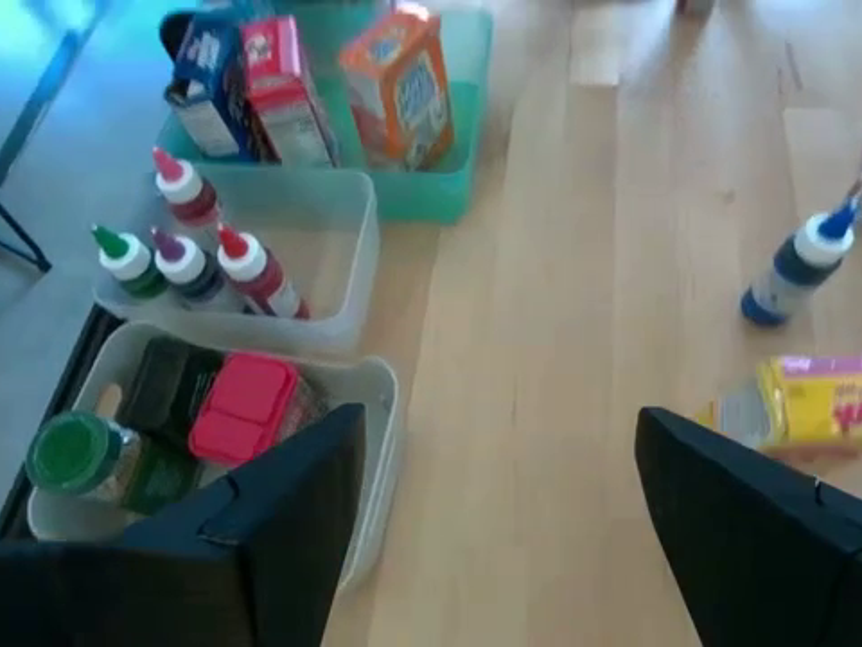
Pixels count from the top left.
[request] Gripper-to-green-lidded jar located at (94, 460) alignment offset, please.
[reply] Move the gripper 19.5 cm left and 11.3 cm down.
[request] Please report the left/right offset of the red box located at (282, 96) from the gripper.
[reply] For the red box located at (282, 96): 12.4 cm left.
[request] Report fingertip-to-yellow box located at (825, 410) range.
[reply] Close to 22.8 cm.
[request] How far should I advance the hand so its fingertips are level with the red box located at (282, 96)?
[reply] That'd be 33.5 cm.
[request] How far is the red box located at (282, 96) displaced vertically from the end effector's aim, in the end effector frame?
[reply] Approximately 7.0 cm up.
